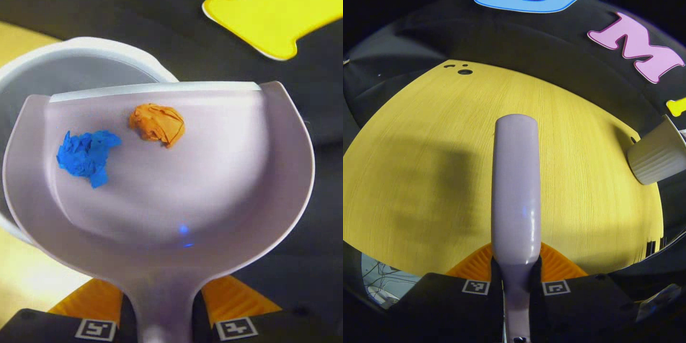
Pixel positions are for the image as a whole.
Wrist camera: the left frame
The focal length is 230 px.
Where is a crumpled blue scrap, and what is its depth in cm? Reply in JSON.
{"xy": [86, 155], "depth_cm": 15.1}
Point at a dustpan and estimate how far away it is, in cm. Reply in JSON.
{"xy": [167, 200], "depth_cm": 15.0}
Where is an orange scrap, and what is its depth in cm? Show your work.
Position in the image: (158, 123)
Endpoints: (131, 113), (183, 133)
Apparent size = sqrt((183 - 131)**2 + (133 - 113)**2) = 56 px
Real size ~ 3.8 cm
Distance from the camera = focal length * real size / apparent size = 230 * 3.8 / 56 = 15.6 cm
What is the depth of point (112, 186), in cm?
15.2
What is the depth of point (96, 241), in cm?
13.6
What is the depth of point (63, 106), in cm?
15.9
